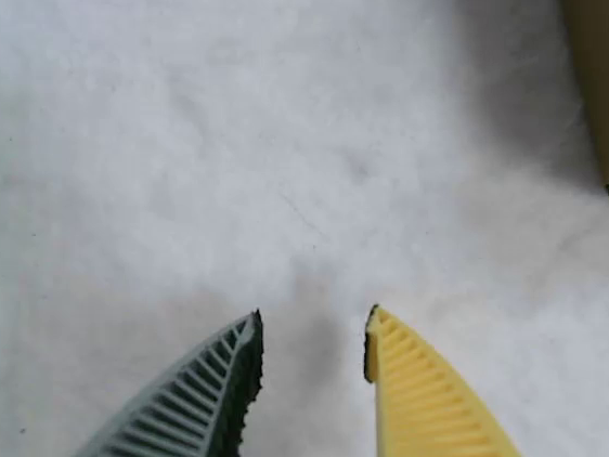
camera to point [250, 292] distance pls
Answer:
approximately 18.2 cm
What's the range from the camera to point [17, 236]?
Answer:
approximately 19.3 cm
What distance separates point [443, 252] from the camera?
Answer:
approximately 18.1 cm
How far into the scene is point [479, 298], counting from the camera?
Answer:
approximately 17.7 cm
